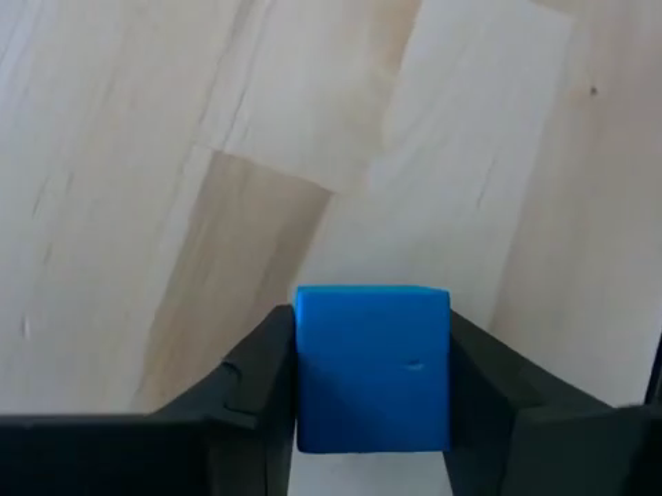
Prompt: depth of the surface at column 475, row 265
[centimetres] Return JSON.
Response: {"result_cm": 10.9}

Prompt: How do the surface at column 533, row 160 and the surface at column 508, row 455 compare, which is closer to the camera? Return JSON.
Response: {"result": "surface at column 508, row 455"}

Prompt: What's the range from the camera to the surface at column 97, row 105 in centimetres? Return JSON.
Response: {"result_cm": 9.8}

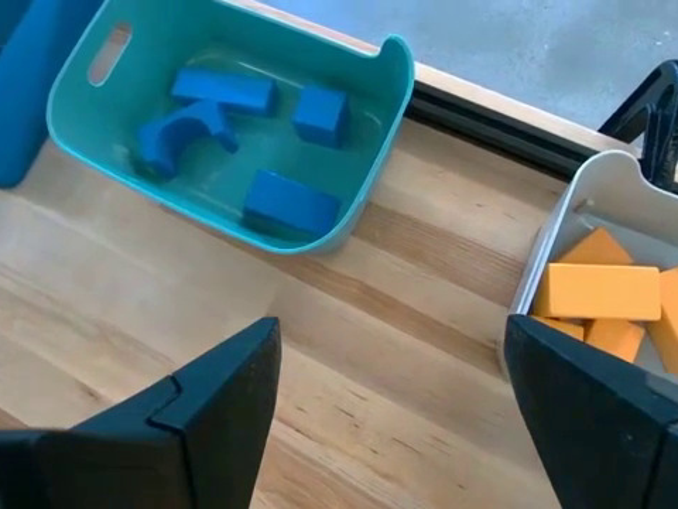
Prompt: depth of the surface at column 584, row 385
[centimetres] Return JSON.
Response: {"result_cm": 7.3}

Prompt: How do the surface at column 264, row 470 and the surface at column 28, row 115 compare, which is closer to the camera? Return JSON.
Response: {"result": "surface at column 264, row 470"}

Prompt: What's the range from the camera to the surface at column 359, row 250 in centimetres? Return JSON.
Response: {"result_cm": 32.9}

